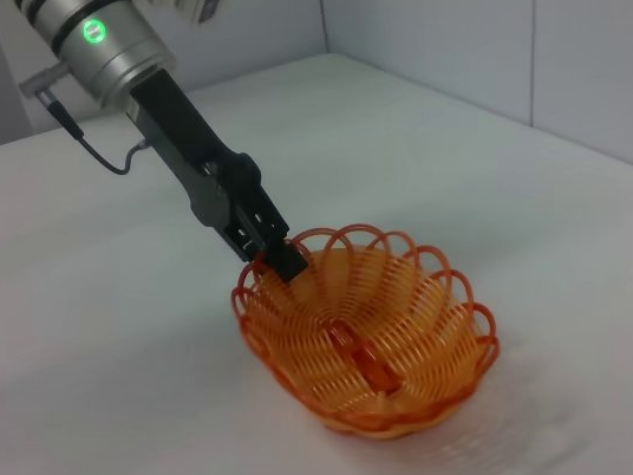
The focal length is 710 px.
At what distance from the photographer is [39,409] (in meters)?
0.426

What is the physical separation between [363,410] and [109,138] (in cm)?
54.7

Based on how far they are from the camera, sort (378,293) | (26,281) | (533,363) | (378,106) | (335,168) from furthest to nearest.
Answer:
1. (378,106)
2. (335,168)
3. (26,281)
4. (378,293)
5. (533,363)

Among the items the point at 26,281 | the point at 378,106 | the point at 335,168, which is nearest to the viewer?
the point at 26,281

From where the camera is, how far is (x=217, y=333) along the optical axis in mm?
465

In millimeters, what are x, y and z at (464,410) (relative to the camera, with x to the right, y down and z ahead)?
(78, 91, 376)

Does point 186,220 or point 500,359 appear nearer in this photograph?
point 500,359

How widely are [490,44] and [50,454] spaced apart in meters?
0.522

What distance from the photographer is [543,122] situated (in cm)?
65.4

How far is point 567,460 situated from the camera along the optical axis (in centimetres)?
34.1

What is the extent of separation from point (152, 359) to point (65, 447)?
76 mm

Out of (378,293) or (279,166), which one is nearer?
(378,293)

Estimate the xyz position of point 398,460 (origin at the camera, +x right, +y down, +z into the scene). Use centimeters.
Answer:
(4.1, 11.0, 35.4)

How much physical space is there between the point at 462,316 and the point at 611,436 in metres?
0.093

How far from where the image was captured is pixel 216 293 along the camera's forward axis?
0.505m

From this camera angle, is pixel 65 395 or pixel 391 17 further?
pixel 391 17

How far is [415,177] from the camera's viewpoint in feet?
2.023

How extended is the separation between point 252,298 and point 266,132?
1.165 ft

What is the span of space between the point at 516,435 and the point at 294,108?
0.533 m

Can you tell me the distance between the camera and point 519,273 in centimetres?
47.5

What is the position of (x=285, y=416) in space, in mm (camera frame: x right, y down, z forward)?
(-17, 98, 391)

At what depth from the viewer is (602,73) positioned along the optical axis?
0.576m

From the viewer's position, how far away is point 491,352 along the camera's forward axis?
35.1cm
